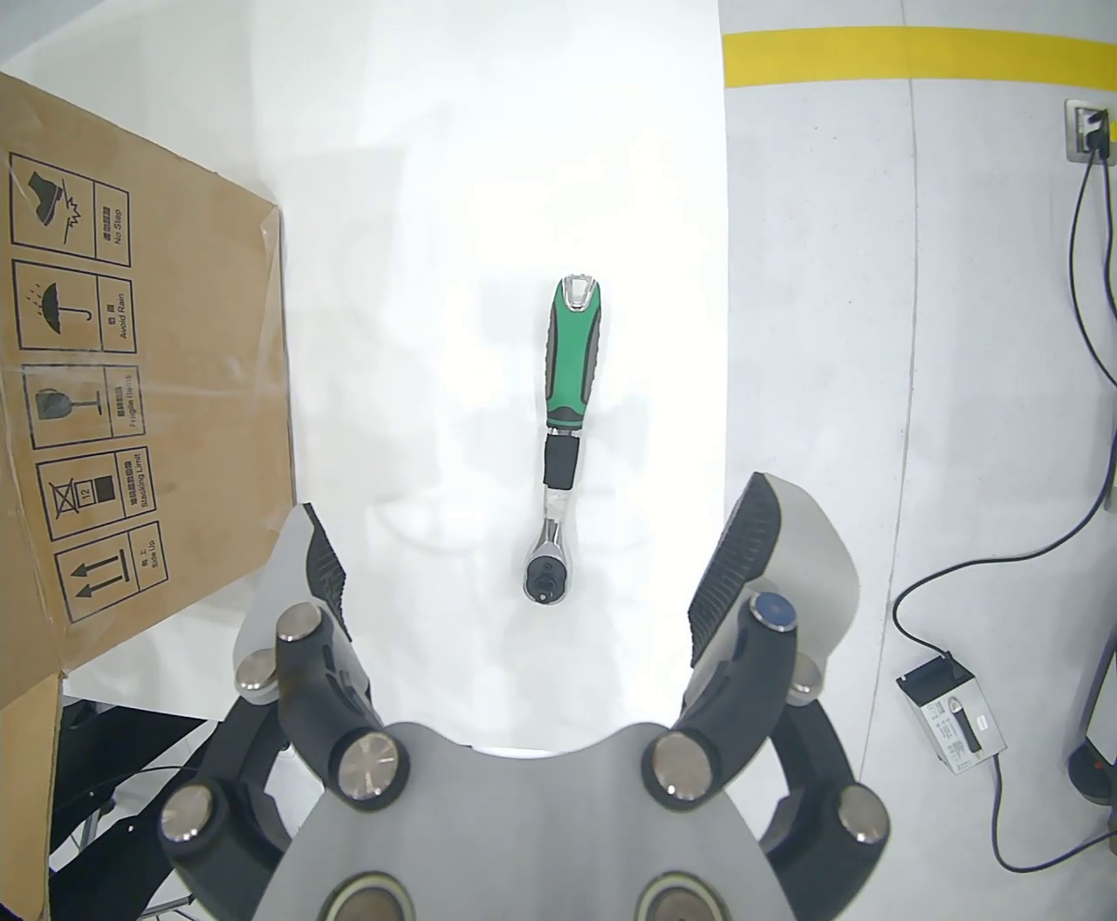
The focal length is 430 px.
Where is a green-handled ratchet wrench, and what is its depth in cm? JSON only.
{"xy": [576, 308], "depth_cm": 22.9}
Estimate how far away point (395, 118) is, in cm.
23.8
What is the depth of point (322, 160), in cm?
25.0
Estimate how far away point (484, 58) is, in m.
0.224
